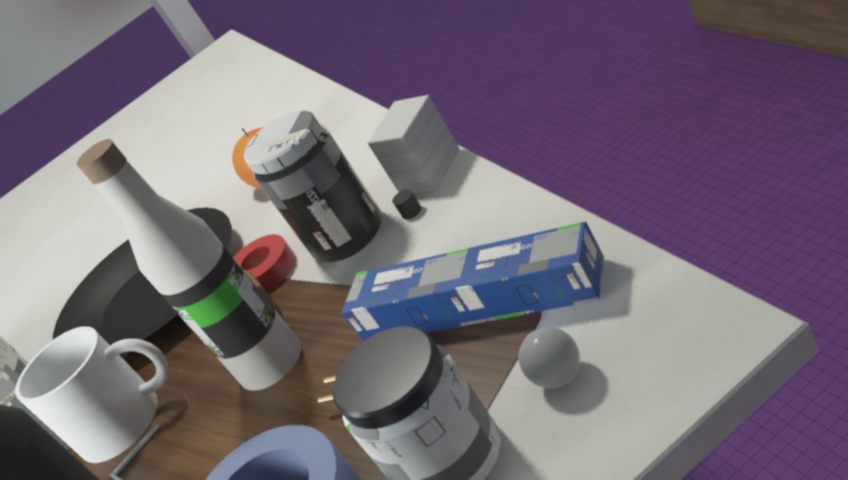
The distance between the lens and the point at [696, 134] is 204 cm.
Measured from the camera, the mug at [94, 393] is 79 cm away.
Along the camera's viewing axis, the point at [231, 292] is 74 cm out.
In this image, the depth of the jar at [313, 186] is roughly 83 cm.
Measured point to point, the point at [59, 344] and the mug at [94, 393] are 8 cm apart.
